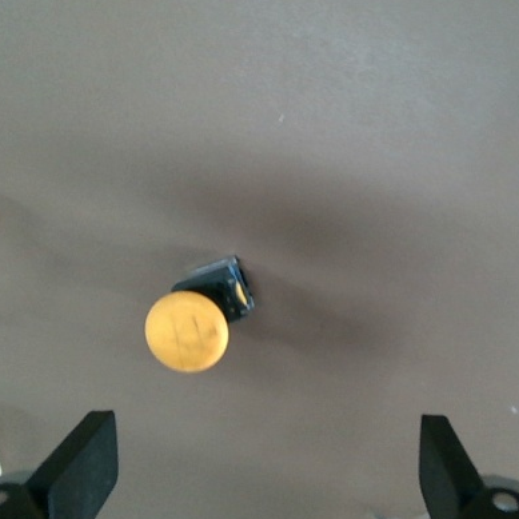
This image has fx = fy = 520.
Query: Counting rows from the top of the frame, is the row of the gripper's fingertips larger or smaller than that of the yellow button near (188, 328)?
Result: The row number is larger for the gripper's fingertips.
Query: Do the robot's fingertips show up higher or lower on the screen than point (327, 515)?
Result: In the frame, the robot's fingertips appear higher than point (327, 515).
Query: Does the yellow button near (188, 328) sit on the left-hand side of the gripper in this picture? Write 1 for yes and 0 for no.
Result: 1
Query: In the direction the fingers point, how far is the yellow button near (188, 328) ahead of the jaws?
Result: Something like 75 mm.
